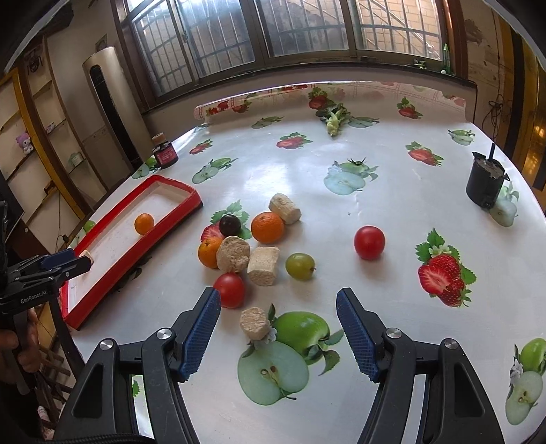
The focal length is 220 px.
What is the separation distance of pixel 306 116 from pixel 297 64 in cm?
87.4

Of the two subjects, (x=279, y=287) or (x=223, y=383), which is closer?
(x=223, y=383)

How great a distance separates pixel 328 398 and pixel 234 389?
78mm

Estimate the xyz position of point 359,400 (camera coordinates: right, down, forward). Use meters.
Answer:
(0.065, 0.133, 0.110)

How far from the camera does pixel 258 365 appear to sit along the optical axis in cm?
15.0

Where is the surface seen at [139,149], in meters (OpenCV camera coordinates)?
(-1.280, -0.712, 1.702)

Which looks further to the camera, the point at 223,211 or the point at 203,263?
the point at 223,211

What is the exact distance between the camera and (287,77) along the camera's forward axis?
46.02 inches

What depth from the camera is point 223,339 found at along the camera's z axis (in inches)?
6.80

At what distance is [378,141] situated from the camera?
37.0cm

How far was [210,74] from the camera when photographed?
1.505m

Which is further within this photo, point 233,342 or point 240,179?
point 240,179

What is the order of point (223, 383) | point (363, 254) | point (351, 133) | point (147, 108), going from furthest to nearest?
point (147, 108), point (351, 133), point (363, 254), point (223, 383)

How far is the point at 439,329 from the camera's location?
0.418 ft

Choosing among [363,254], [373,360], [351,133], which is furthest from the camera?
[351,133]

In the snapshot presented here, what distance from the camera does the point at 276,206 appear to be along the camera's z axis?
0.824 feet

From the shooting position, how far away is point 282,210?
24.5 cm

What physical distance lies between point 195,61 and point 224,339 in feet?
6.725

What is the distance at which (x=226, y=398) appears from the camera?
131 millimetres

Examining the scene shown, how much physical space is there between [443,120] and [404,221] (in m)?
0.473

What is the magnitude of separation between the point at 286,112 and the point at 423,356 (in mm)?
674

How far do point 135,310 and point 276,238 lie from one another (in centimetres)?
19.9

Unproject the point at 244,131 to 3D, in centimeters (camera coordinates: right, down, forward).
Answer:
(-7.9, -25.1, 55.5)
